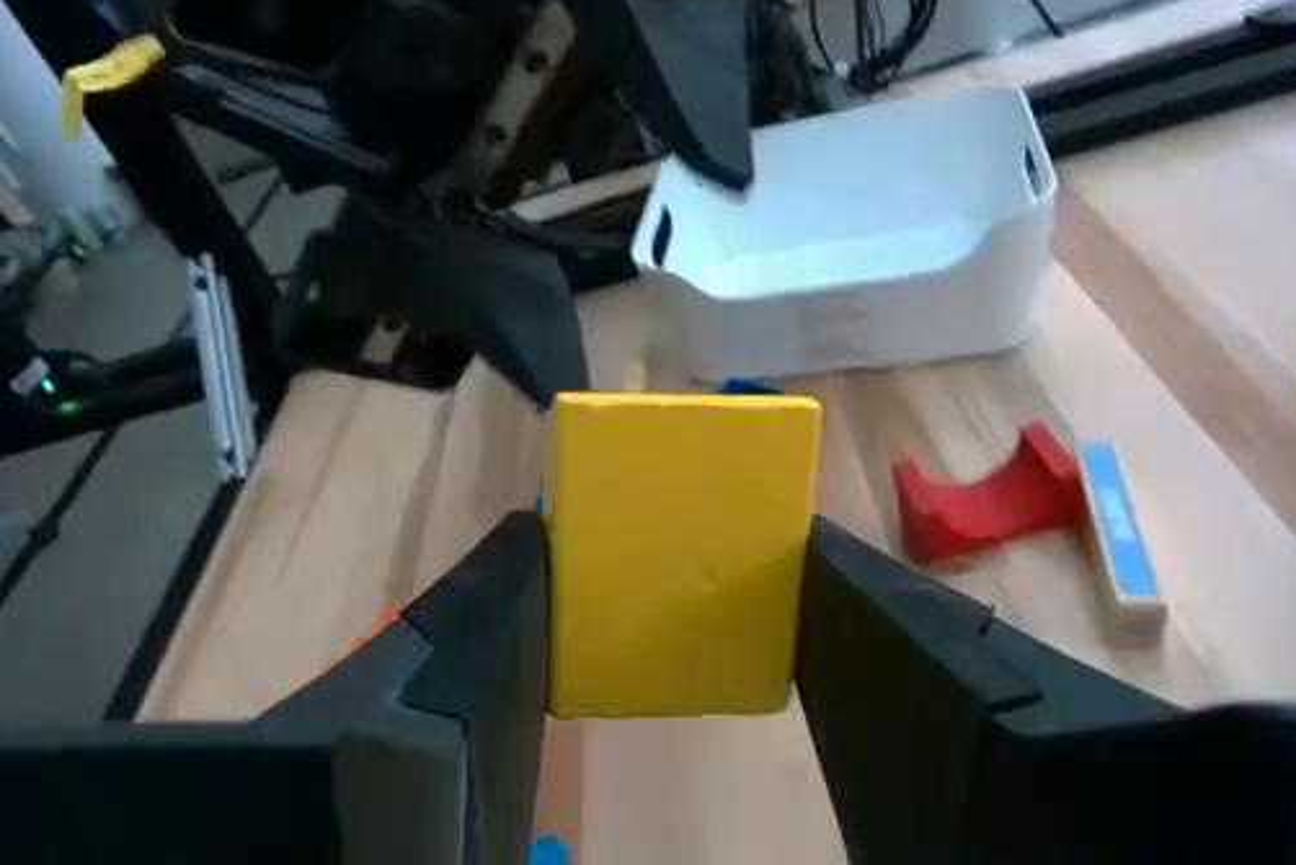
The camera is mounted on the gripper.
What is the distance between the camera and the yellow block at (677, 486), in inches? 4
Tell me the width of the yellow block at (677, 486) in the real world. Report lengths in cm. 3
